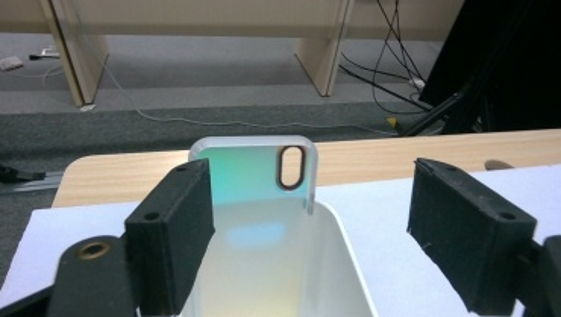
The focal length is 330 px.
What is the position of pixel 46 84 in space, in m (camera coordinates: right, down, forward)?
(-1.126, -0.357, 1.580)

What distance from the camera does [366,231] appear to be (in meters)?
0.329

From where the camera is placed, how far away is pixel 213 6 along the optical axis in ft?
4.601

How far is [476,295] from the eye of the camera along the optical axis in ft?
0.241

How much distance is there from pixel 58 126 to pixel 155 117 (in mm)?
383

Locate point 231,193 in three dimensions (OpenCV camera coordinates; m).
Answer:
(-0.029, 0.020, 0.193)

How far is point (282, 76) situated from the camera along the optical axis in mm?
1937

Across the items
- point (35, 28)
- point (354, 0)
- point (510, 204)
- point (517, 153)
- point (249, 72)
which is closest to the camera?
point (510, 204)

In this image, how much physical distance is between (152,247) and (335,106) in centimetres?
173.6

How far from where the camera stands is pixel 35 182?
1.114 m

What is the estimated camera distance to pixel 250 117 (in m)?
1.583

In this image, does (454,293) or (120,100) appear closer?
(454,293)

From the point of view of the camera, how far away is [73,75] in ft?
4.630

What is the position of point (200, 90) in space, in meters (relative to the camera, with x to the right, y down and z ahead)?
(-0.417, -0.357, 1.726)

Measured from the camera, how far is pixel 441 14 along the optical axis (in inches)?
62.83

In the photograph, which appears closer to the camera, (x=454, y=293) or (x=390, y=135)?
(x=454, y=293)

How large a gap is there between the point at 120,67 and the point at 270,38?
3.382ft

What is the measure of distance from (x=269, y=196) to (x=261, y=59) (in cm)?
199.1

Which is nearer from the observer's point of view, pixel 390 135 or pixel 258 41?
pixel 390 135

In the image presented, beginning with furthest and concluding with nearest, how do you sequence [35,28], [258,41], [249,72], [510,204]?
[258,41]
[249,72]
[35,28]
[510,204]

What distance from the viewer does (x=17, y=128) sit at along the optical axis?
4.368 feet

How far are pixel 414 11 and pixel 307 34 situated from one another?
527 mm

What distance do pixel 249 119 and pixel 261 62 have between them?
2.058ft
